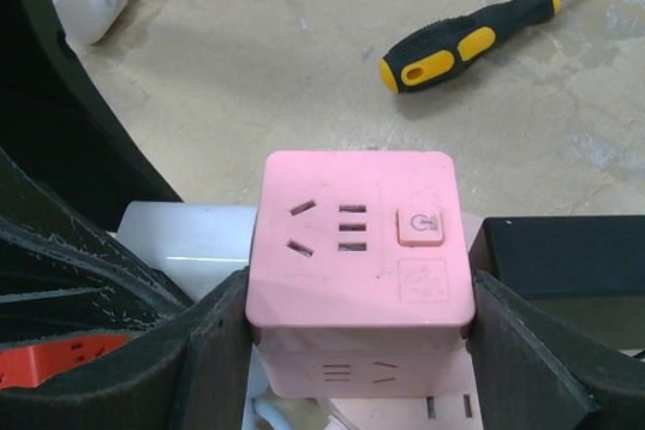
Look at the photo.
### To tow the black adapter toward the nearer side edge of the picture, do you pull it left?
no

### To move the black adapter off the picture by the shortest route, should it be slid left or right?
right

